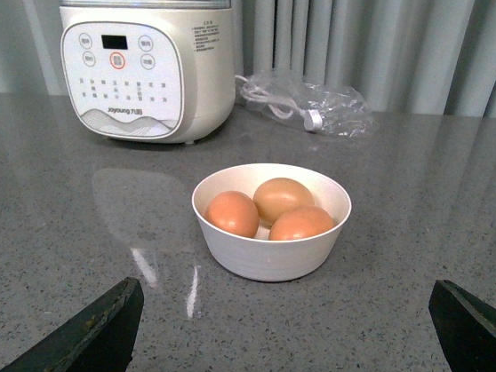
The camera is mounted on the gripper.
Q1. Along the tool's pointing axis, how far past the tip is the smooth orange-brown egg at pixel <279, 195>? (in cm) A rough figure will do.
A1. 17 cm along the approach axis.

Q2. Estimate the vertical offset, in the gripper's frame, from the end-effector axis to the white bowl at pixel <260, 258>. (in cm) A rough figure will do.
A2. The TCP, moving up or down in gripper coordinates to center on the white bowl at pixel <260, 258>, needs to go 7 cm down.

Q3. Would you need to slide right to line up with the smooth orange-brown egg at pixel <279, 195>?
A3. Yes

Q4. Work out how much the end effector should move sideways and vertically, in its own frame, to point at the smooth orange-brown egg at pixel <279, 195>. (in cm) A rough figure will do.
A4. Move the gripper 1 cm right and 6 cm down.

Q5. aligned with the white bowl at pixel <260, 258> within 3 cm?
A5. No

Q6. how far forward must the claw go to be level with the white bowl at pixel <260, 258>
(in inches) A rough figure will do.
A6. Approximately 4 in.

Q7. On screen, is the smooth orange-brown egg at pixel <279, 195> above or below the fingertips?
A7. The smooth orange-brown egg at pixel <279, 195> appears above the fingertips in the 2D image.

